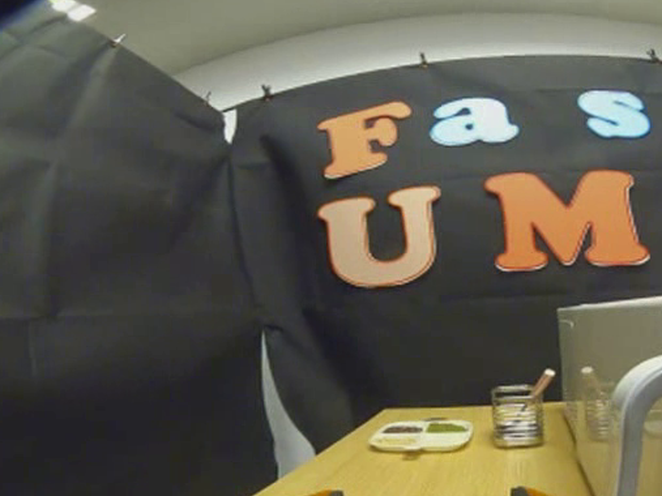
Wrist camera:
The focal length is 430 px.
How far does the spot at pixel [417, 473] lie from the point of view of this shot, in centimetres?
47.7 centimetres
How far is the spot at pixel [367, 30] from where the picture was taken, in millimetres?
1476 millimetres
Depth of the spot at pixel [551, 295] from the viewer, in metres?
0.875 metres
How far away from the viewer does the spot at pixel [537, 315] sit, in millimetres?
882 millimetres
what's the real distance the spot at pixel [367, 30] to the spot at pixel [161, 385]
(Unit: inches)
60.9 inches
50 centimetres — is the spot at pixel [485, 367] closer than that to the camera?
no
